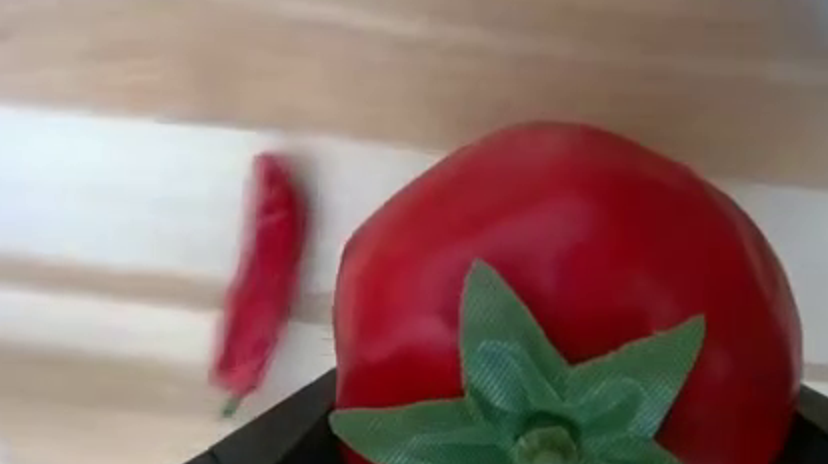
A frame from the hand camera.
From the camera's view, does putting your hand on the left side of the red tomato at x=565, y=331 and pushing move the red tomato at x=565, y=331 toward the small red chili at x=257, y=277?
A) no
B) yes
A
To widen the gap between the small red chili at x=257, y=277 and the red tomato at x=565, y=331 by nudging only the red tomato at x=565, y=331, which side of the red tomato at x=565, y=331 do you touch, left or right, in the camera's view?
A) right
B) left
B
